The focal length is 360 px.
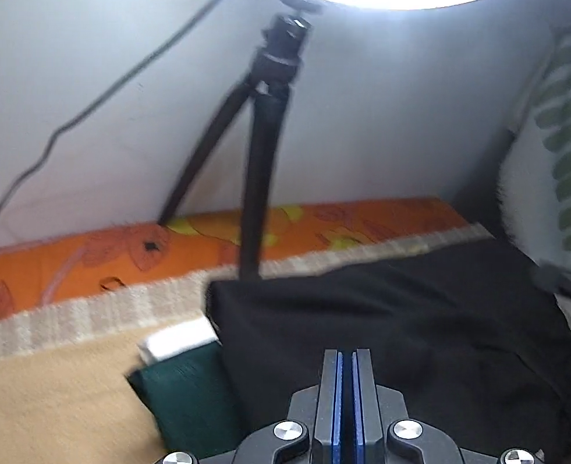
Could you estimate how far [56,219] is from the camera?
253 millimetres

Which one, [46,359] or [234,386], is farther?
[46,359]

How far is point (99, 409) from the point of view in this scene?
16.1 cm

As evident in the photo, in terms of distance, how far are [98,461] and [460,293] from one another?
0.788 feet

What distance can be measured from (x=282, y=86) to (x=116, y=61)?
0.117 meters

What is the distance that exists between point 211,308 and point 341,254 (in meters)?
0.218

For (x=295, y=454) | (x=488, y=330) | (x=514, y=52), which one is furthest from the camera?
(x=514, y=52)

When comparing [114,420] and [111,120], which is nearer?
[114,420]

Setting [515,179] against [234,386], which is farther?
[515,179]

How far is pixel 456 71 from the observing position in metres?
0.374

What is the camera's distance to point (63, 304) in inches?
8.11

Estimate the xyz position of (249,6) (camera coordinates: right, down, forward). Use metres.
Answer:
(-0.032, -0.163, 0.220)

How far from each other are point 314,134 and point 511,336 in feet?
0.841

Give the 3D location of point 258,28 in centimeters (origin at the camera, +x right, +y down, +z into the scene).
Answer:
(-2.5, -15.1, 23.5)

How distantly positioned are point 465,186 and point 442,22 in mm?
350

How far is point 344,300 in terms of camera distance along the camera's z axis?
167mm

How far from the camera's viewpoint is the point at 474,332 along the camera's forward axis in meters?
0.184

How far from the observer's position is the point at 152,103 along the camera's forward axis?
0.240m

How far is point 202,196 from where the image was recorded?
1.036 ft

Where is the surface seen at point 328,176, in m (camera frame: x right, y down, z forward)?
(0.048, -0.064, 0.400)

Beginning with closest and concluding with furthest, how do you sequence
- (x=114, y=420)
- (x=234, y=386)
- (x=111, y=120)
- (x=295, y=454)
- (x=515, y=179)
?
(x=295, y=454), (x=234, y=386), (x=114, y=420), (x=111, y=120), (x=515, y=179)

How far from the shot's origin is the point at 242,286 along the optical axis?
156 mm

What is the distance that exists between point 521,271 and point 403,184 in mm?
258
